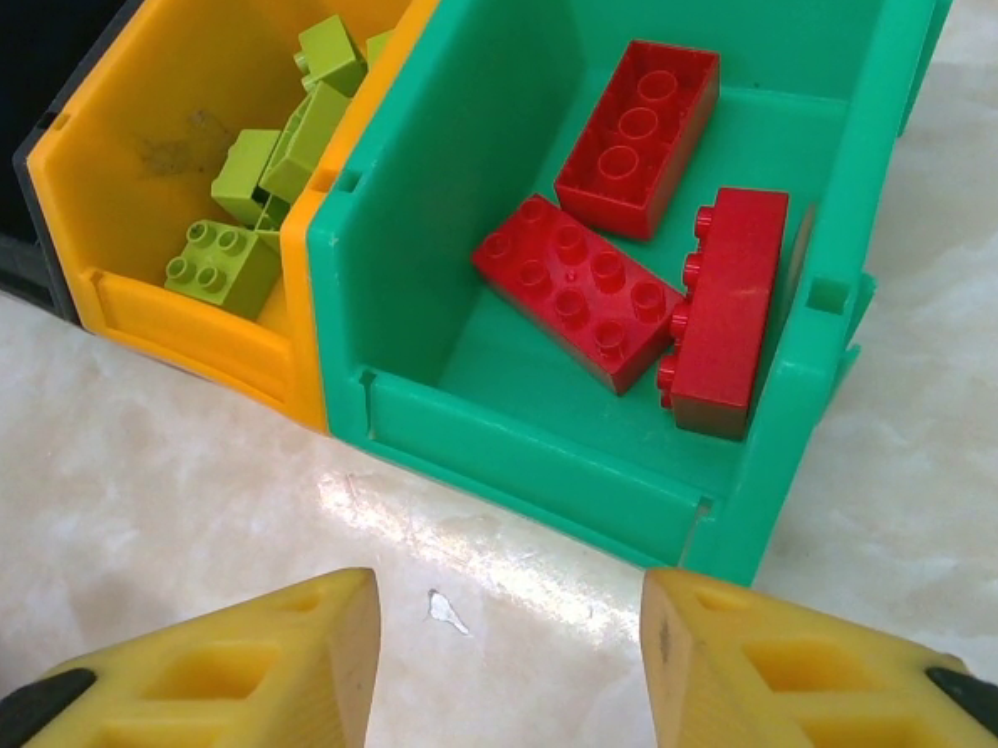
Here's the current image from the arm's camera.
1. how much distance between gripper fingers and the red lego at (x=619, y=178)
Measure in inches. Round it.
6
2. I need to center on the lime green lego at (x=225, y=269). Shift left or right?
left
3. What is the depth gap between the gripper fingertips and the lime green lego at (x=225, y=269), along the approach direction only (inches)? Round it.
7
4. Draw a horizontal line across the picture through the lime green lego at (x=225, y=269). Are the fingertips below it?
yes
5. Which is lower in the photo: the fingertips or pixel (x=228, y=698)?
pixel (x=228, y=698)
